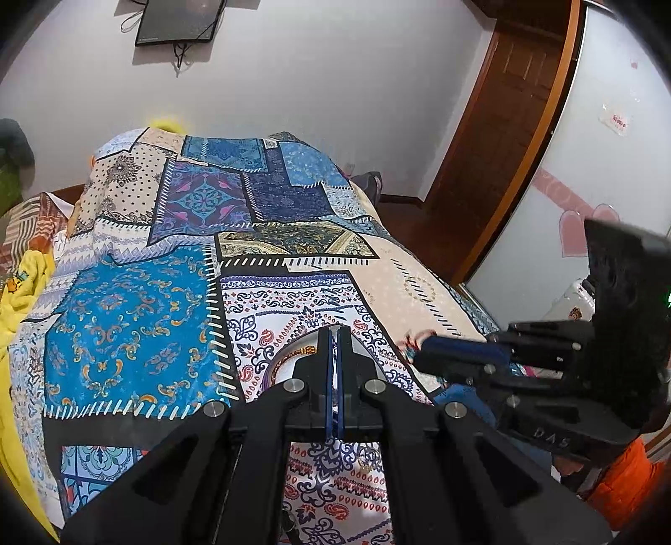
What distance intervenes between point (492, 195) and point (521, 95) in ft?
2.725

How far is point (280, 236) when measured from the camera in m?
0.378

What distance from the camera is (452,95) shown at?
5.130 ft

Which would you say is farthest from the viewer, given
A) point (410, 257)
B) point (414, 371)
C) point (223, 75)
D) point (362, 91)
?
point (362, 91)

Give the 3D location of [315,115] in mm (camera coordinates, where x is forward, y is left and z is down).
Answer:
(1331, 124, -914)

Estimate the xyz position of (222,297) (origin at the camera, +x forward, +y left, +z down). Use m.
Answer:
(0.244, 0.116, 0.028)

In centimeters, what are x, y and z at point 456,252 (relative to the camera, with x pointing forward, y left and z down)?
(179.7, -90.8, -13.3)

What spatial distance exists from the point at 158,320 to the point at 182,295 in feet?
0.140

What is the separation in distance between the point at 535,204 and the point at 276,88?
141.3 cm

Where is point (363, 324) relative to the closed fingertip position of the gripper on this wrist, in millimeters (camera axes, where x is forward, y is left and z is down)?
(156, -31, 27)

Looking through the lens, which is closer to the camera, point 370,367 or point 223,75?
point 370,367

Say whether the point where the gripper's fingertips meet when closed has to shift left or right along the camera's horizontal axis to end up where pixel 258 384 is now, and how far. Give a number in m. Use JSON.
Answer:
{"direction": "left", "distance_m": 0.066}

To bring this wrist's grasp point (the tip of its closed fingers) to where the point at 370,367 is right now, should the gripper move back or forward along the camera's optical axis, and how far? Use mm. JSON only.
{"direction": "back", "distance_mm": 39}

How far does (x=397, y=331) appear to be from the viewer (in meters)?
0.293

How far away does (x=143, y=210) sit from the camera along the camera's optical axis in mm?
383

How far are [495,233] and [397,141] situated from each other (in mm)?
1062

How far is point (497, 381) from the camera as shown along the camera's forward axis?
100mm

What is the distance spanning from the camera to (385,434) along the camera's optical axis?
0.062 metres

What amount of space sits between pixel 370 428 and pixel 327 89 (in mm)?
1601

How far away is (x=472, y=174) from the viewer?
1.662 meters

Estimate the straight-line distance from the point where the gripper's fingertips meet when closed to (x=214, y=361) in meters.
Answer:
0.132

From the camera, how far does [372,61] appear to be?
1.183m

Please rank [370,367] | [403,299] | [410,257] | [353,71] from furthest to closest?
[353,71] → [410,257] → [403,299] → [370,367]

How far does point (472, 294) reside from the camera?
1.250 meters

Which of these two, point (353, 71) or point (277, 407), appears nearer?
point (277, 407)

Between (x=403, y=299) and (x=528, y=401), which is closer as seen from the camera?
(x=528, y=401)

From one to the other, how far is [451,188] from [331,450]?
2107 millimetres
